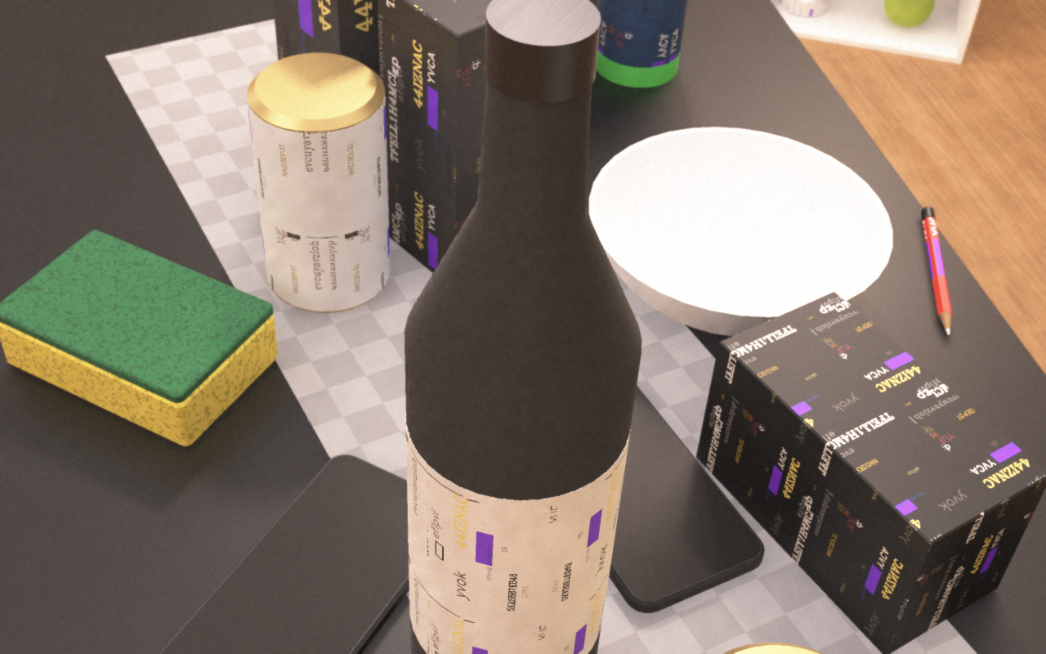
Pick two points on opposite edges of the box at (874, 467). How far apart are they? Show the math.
Actual size ≈ 15.5 cm
Endpoints: (744, 331), (991, 591)
Size in pixels = √((991 − 744)² + (591 − 331)²) = 359 px
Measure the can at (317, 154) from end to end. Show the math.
Actual size ≈ 13.2 cm
Endpoints: (314, 53), (322, 312)
Size in pixels = √((322 − 314)² + (312 − 53)²) = 259 px
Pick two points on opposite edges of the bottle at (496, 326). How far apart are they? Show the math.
Actual size ≈ 7.3 cm
Endpoints: (405, 326), (638, 326)
Size in pixels = 638 − 405 = 233 px
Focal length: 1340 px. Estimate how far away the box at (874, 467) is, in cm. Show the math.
Depth = focal length × actual size / size in pixels = 1340 × 15.5 / 359 = 57.9 cm
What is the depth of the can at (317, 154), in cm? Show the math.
Depth = focal length × actual size / size in pixels = 1340 × 13.2 / 259 = 68.3 cm
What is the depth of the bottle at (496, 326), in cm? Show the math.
Depth = focal length × actual size / size in pixels = 1340 × 7.3 / 233 = 42.0 cm
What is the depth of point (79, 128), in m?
0.815
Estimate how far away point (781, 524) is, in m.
0.596
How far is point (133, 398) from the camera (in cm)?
62.5
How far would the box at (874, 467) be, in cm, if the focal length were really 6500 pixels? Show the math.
Depth = focal length × actual size / size in pixels = 6500 × 15.5 / 359 = 280.6 cm
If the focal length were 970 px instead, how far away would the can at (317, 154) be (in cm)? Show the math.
Depth = focal length × actual size / size in pixels = 970 × 13.2 / 259 = 49.4 cm
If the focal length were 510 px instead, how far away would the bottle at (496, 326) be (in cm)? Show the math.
Depth = focal length × actual size / size in pixels = 510 × 7.3 / 233 = 16.0 cm
